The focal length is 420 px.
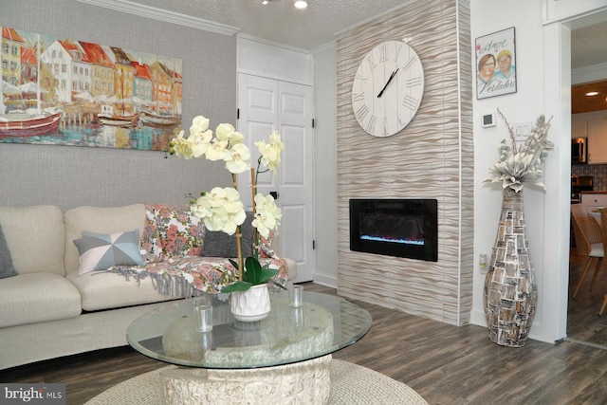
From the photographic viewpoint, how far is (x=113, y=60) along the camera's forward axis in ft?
11.7

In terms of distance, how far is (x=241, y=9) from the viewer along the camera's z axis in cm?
379

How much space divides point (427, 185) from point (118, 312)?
251 cm

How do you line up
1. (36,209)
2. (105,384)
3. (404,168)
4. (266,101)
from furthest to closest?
(266,101) > (404,168) > (36,209) > (105,384)

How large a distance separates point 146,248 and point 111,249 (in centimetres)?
40

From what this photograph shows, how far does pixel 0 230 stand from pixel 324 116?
3237mm

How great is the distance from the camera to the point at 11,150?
3.17 m

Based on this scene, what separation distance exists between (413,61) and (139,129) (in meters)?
2.44

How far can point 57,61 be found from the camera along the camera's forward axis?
10.9 feet

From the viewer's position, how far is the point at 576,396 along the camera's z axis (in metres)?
2.12

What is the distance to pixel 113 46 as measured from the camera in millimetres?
3588

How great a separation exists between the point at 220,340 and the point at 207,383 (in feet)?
0.52

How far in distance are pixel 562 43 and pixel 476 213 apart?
4.41ft

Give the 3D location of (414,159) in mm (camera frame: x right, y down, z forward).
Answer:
(958, -367, 3635)

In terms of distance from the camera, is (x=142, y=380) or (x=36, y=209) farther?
(x=36, y=209)

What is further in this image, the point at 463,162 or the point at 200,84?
the point at 200,84

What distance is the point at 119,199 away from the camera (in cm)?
363

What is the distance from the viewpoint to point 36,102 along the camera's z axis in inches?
128

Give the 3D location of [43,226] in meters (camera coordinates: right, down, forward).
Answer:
(-1.86, 0.17, 3.02)

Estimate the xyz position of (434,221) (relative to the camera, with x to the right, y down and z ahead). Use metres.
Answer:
(1.08, 0.16, 3.48)

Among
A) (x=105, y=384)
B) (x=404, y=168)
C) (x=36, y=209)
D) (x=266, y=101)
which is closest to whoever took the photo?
(x=105, y=384)

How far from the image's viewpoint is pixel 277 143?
5.71 feet
